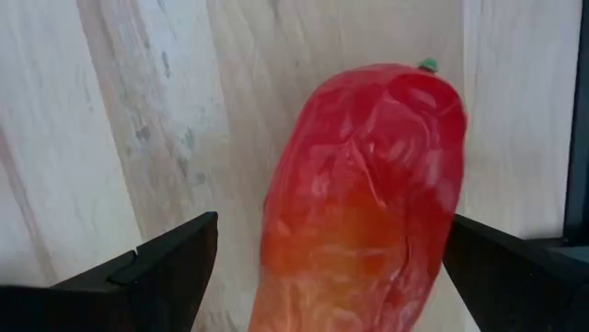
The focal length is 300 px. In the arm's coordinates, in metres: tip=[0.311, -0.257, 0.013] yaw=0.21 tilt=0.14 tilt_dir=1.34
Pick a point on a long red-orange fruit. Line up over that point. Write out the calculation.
Long red-orange fruit: pixel (369, 193)
Going straight down, the gripper lands at: (324, 221)
Offset right in the image ≈ 0.009 m
Offset up in the image ≈ 0.019 m
Image right, in the arm's axes = (cos(yaw), sin(yaw)) = (cos(0.21), sin(0.21)) = (0.978, 0.208)
Image up, in the arm's axes = (-sin(yaw), cos(yaw)) = (-0.208, 0.978)
Move = offset right · image right + offset up · image up = 0.009 · (0.978, 0.208) + 0.019 · (-0.208, 0.978) = (0.005, 0.020) m
New position = tip + move = (0.311, -0.257) + (0.005, 0.020) = (0.316, -0.237) m
Length of the move = √(0.005² + 0.020²) = 0.021 m
Already lined up (within 0.02 m)? 0.021 ≥ 0.02, so no
